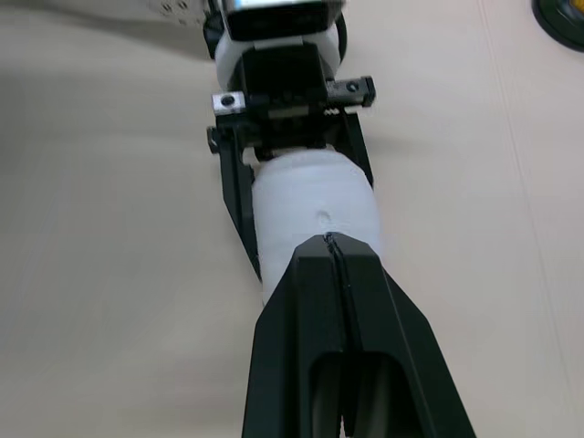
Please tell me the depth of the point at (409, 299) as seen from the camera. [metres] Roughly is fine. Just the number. 0.07
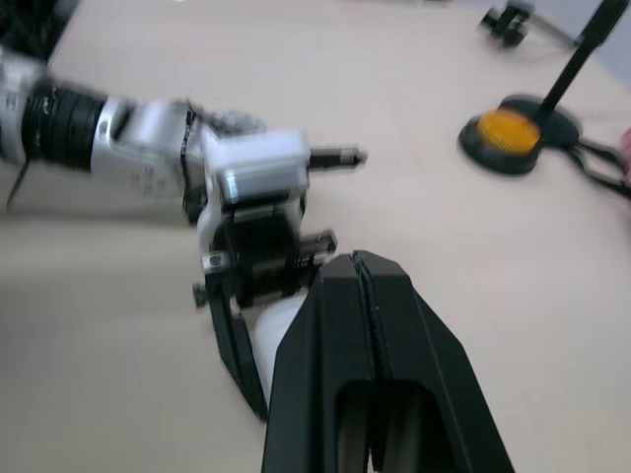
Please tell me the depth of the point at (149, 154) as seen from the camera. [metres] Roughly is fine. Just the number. 0.24
